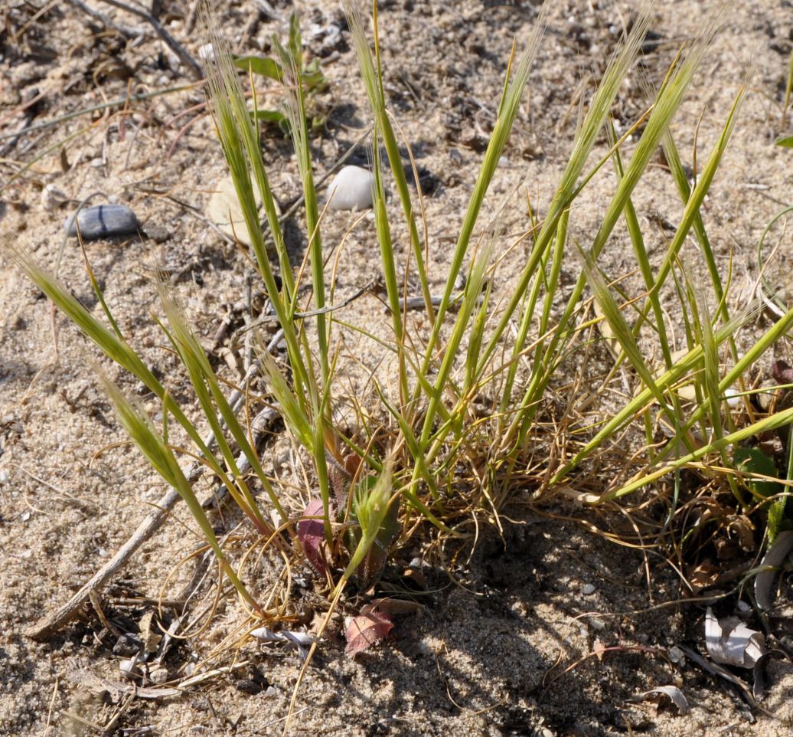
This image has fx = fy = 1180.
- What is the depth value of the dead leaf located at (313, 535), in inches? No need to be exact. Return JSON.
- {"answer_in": 9}
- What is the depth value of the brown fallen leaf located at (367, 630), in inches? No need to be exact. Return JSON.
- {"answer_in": 9}
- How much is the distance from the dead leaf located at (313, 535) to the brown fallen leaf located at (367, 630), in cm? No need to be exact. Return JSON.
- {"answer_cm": 2}
